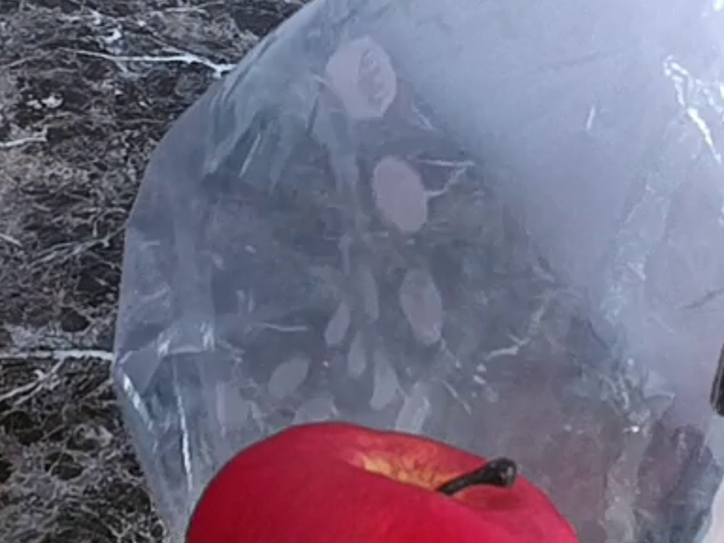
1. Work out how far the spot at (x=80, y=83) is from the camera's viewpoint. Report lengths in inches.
17.0 in
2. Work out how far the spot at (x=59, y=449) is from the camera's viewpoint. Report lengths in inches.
11.5 in
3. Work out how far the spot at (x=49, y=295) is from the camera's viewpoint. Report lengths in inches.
13.1 in
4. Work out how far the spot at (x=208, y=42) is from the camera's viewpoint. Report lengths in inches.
21.8 in
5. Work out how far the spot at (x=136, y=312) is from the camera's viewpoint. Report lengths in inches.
14.2 in
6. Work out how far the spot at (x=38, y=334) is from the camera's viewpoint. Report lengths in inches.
12.5 in
